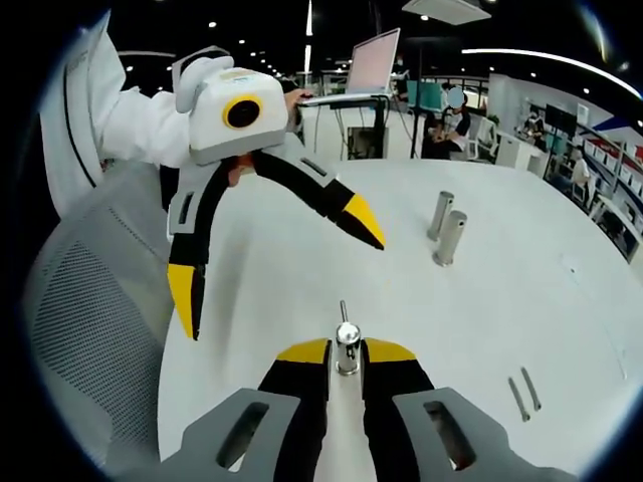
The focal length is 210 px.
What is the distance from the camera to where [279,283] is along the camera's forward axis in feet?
0.70

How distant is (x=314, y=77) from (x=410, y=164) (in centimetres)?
499.2

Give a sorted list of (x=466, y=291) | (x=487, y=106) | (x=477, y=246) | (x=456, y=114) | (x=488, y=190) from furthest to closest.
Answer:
(x=487, y=106) → (x=456, y=114) → (x=488, y=190) → (x=477, y=246) → (x=466, y=291)

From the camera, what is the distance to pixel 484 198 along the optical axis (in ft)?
1.19

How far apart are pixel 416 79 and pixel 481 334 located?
1868mm

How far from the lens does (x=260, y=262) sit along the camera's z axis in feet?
0.79

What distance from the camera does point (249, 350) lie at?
15.5 centimetres

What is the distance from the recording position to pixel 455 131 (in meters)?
1.73

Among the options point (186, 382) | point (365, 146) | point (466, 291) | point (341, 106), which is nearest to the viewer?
point (186, 382)

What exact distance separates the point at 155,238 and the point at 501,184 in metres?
0.76

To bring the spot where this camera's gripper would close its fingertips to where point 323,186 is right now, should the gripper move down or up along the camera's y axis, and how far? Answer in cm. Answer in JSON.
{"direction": "up", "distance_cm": 10.9}

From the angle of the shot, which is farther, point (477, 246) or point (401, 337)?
point (477, 246)

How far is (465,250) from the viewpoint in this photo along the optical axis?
243 mm

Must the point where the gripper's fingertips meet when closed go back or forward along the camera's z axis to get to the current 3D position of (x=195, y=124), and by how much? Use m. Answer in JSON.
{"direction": "back", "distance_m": 0.025}

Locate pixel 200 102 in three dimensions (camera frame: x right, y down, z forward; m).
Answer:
(-0.084, -0.089, 0.091)

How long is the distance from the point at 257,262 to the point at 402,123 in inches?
80.06

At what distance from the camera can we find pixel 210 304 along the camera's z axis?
19.0cm

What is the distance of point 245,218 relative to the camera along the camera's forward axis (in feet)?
1.04

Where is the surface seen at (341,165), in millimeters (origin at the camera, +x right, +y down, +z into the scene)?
(16, -194, 490)

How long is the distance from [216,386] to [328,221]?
0.25 m

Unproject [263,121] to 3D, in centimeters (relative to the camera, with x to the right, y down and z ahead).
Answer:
(-4.9, -8.6, 12.4)

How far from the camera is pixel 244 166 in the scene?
175 millimetres

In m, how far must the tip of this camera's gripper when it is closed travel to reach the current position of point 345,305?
0.07

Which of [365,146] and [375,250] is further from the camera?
[365,146]

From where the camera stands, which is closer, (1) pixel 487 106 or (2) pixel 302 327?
(2) pixel 302 327

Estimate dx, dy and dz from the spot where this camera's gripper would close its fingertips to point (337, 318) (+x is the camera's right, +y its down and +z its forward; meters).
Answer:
(-0.002, 0.003, 0.056)

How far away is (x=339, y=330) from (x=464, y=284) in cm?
16.8
